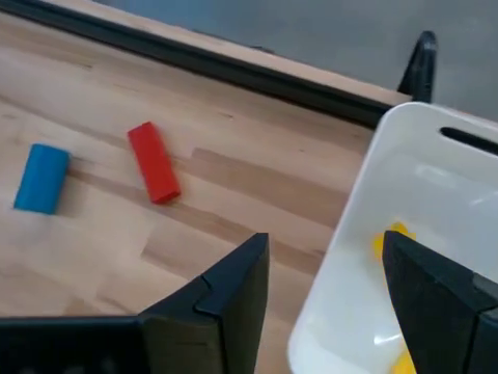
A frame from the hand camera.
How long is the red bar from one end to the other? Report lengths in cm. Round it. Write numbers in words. Eight centimetres
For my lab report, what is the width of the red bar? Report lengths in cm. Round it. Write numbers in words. Three centimetres
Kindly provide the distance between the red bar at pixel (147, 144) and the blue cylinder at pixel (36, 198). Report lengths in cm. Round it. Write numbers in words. Eleven centimetres
